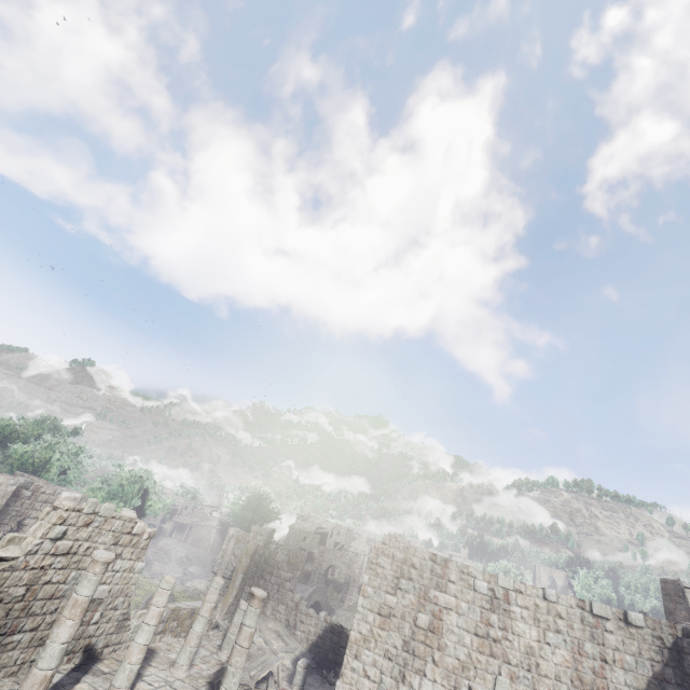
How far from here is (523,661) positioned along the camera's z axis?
11.4 metres

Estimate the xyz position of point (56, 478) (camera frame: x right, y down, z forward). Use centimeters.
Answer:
(-2546, 1175, 3045)

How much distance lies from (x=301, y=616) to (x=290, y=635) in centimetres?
109

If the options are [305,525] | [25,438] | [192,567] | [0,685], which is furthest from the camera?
[305,525]

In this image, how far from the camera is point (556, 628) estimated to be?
38.4 ft

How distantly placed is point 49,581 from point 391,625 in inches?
453

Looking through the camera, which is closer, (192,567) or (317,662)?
(317,662)

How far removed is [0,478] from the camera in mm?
19047

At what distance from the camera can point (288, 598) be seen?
21828mm

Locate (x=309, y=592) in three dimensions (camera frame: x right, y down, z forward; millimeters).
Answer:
(-4139, 29225, 40750)

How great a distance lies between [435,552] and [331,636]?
11909 mm

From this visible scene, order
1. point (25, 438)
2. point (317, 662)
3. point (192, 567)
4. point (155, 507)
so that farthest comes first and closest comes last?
1. point (192, 567)
2. point (25, 438)
3. point (155, 507)
4. point (317, 662)

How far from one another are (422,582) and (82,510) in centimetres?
1234

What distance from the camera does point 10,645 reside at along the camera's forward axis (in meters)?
10.1

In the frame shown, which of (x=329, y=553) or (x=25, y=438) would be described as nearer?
(x=25, y=438)

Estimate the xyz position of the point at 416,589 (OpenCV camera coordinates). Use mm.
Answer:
(2698, 9191, 12984)

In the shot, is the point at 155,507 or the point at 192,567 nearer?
the point at 155,507

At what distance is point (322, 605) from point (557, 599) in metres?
43.0

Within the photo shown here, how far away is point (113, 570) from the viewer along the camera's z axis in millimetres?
13055

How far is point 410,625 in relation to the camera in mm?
12445

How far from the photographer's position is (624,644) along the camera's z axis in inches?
440

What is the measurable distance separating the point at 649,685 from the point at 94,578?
54.9ft

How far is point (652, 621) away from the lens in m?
11.4
